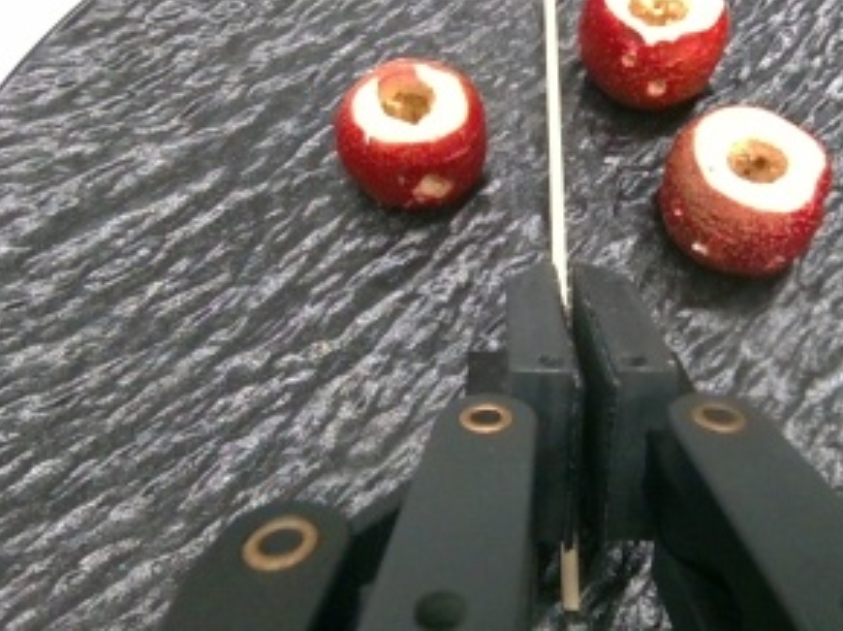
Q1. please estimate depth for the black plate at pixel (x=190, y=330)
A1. 10.8 centimetres.

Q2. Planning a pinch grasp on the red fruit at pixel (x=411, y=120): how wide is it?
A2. 2.7 centimetres.

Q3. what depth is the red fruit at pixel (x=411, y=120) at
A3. 11.6 centimetres.

